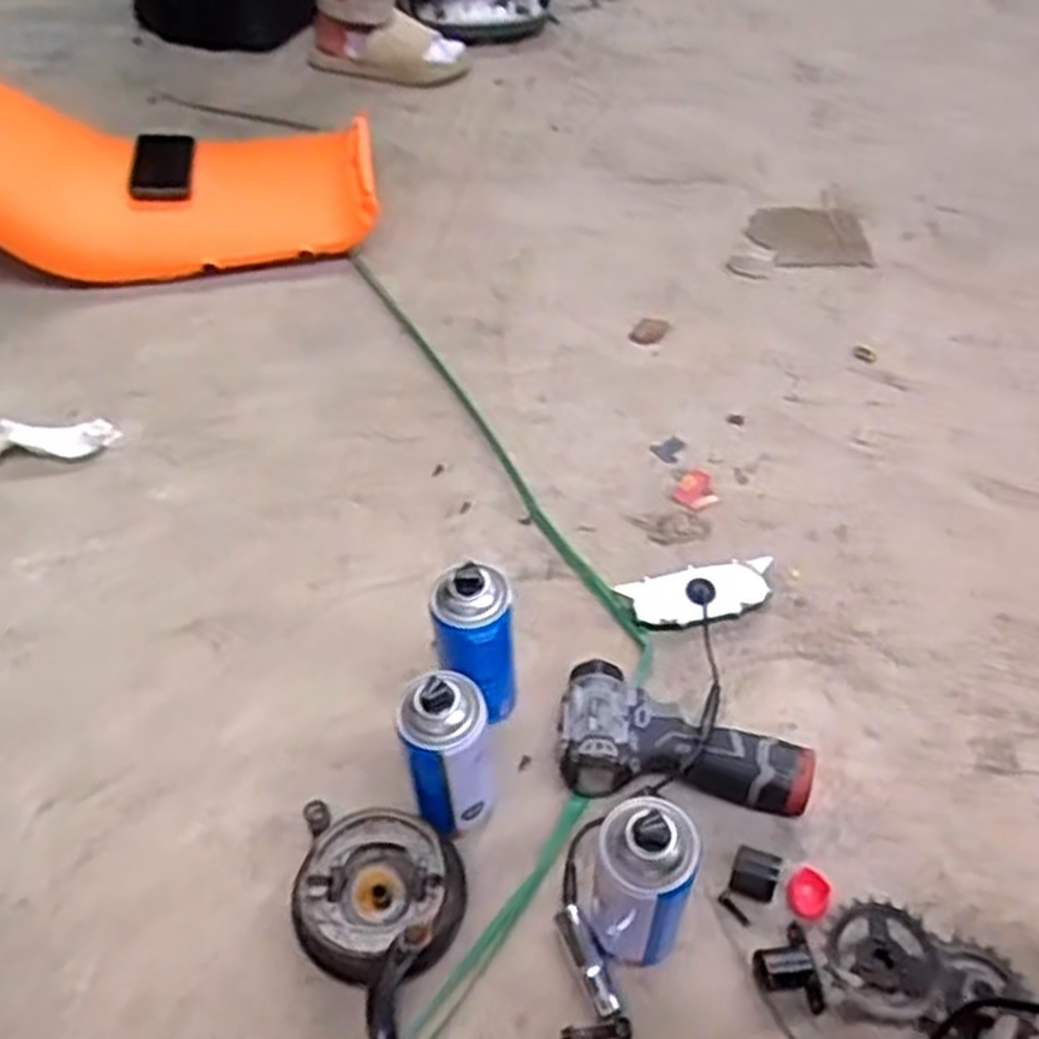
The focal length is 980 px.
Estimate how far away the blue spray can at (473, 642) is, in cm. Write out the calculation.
Endpoints: (483, 564), (492, 724)
Actual size ≈ 13.0 cm
Size in pixels = √((492 - 483)² + (724 - 564)²) = 160 px
Distance from the camera = focal length · actual size / size in pixels = 980 · 13.0 / 160 = 79.6 cm
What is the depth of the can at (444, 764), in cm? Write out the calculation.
Endpoints: (434, 670), (457, 836)
Actual size ≈ 12.4 cm
Size in pixels = √((457 - 434)² + (836 - 670)²) = 168 px
Distance from the camera = focal length · actual size / size in pixels = 980 · 12.4 / 168 = 72.3 cm
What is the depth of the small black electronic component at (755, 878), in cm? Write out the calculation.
Endpoints: (763, 851), (746, 898)
Actual size ≈ 3.8 cm
Size in pixels = √((763 - 746)² + (898 - 851)²) = 50 px
Distance from the camera = focal length · actual size / size in pixels = 980 · 3.8 / 50 = 74.5 cm
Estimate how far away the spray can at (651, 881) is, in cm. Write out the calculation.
Endpoints: (654, 795), (630, 965)
Actual size ≈ 11.7 cm
Size in pixels = √((654 - 630)² + (965 - 795)²) = 172 px
Distance from the camera = focal length · actual size / size in pixels = 980 · 11.7 / 172 = 66.7 cm
